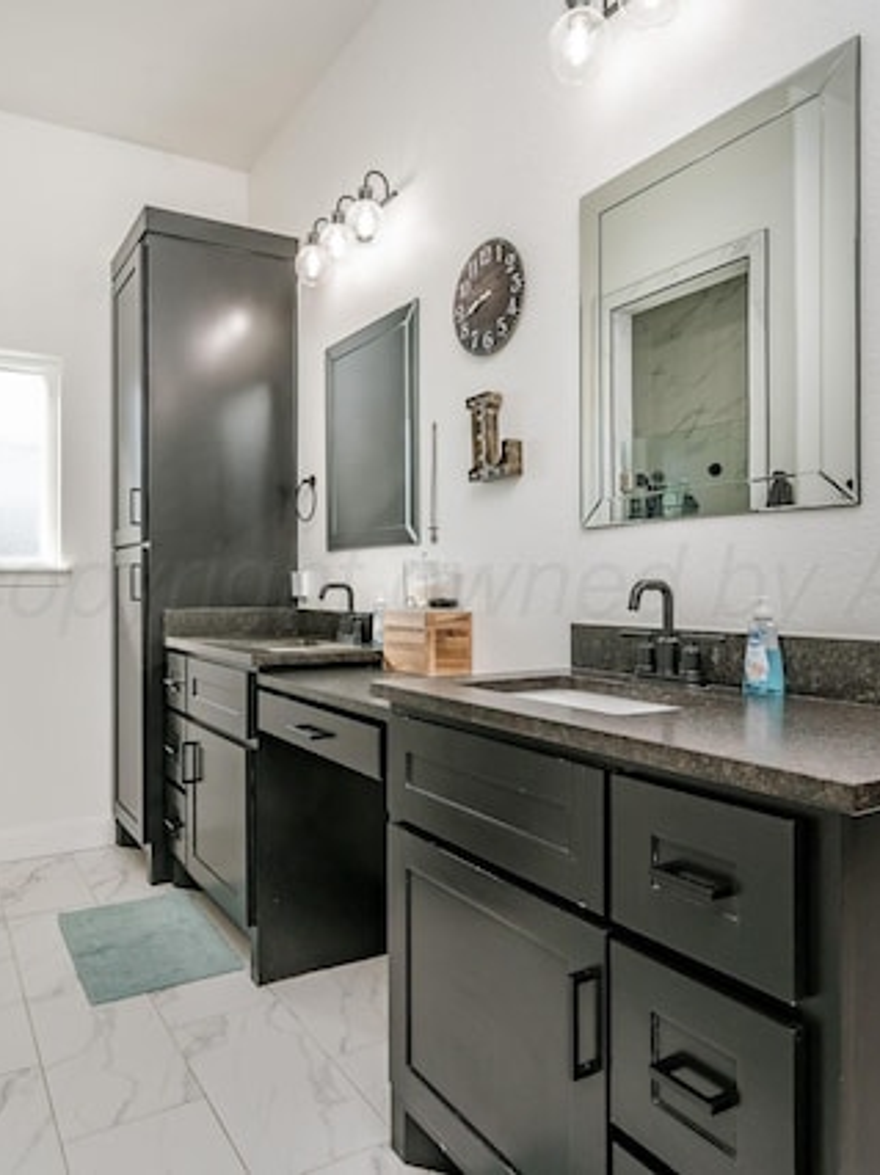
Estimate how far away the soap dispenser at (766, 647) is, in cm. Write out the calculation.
Edge pixels: (763, 597), (763, 697)
Real size ≈ 17.8 cm
Size in the image = 697 − 597 = 100 px
Focal length ≈ 810 px
Distance from the camera = focal length × real size ÷ size in the image = 810 × 17.8 ÷ 100 = 144.2 cm
